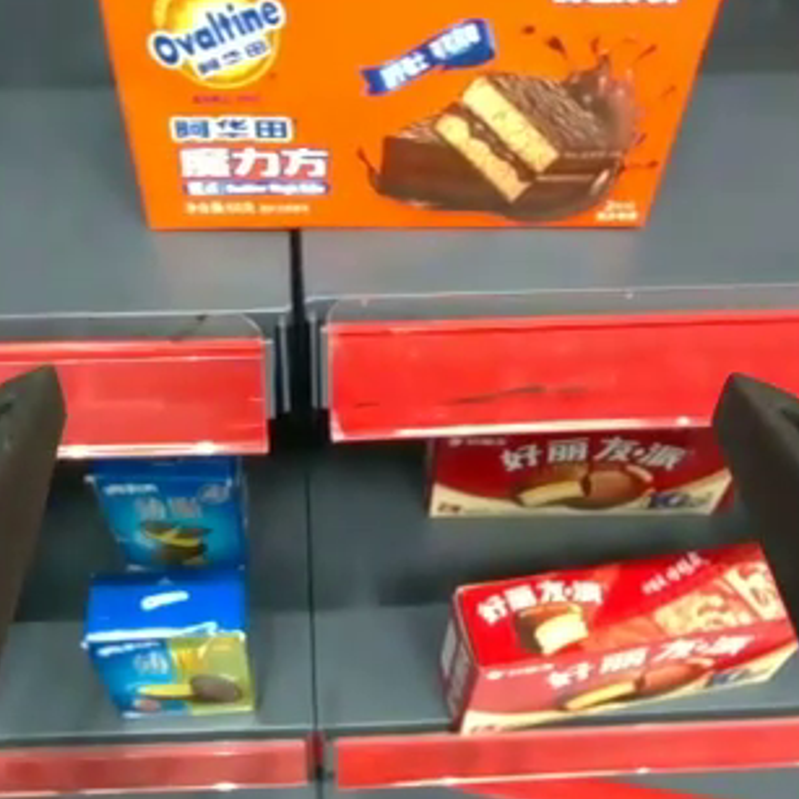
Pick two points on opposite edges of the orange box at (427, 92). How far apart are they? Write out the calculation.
Physical span ≈ 17.6 cm
Edge pixels: (121, 92), (688, 92)
Apparent span = 688 - 121 = 567 px
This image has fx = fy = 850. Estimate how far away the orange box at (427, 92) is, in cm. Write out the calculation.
Distance from the camera = focal length · physical span / apparent span = 850 · 17.6 / 567 = 26.4 cm
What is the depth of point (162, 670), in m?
0.545
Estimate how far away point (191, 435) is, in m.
0.290
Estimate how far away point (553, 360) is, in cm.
28.5
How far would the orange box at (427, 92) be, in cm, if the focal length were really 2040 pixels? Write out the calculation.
Distance from the camera = focal length · physical span / apparent span = 2040 · 17.6 / 567 = 63.3 cm
